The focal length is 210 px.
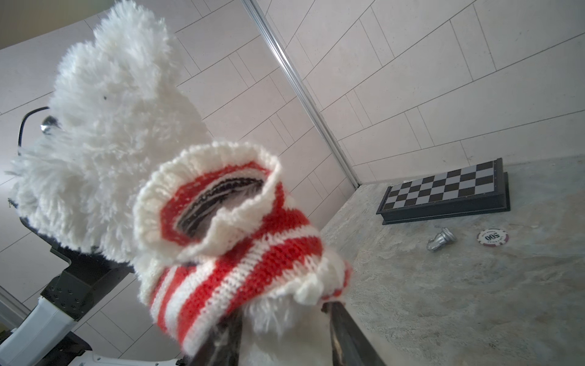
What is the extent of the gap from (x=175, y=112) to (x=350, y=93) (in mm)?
686

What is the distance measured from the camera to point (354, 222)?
67.2cm

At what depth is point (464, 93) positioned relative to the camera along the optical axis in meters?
0.47

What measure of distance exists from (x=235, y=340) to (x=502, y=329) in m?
0.38

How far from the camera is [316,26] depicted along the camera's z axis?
2.075ft

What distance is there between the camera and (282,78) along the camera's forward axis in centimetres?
81.1

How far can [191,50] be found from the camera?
698 millimetres

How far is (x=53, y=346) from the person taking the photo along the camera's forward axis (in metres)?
0.30

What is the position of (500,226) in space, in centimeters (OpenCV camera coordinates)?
(39.7, 4.8, 37.2)

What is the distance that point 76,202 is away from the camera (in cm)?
10.8

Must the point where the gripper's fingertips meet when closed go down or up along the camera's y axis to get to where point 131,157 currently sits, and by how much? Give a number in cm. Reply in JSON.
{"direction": "up", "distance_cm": 7.1}

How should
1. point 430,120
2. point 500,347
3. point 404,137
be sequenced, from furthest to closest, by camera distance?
point 404,137 → point 430,120 → point 500,347

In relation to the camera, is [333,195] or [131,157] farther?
[333,195]

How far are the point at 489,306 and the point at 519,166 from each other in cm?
34.0

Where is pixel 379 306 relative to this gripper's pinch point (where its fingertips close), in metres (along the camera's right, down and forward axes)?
(0.191, 0.147, 0.303)

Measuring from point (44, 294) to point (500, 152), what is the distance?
2.922 feet

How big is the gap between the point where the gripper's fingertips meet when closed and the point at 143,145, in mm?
111

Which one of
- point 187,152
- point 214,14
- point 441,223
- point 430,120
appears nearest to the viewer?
point 187,152

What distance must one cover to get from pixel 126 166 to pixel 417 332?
427 millimetres

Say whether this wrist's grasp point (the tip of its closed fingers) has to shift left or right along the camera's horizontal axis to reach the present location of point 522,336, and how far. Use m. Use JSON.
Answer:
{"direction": "right", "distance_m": 0.300}

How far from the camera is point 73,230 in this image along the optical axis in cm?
11.1

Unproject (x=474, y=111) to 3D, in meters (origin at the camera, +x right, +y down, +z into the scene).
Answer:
(0.448, -0.187, 0.478)

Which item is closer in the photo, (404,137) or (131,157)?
(131,157)

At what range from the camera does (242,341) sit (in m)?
0.08

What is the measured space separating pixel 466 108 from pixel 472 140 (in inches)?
3.12

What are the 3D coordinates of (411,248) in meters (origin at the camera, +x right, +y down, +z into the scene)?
(0.288, 0.105, 0.454)

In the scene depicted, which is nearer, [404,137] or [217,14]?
[404,137]
